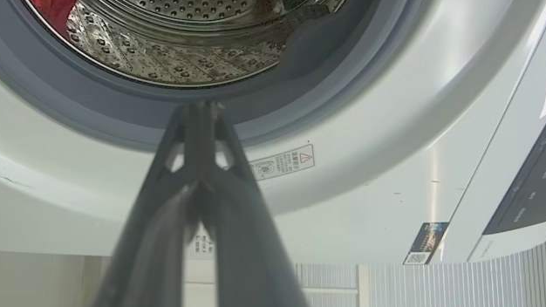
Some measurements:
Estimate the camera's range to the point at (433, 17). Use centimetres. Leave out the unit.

30.6

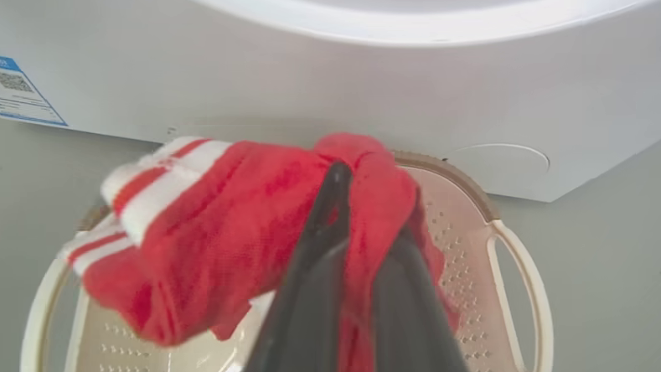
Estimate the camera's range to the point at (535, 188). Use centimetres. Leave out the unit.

43.2

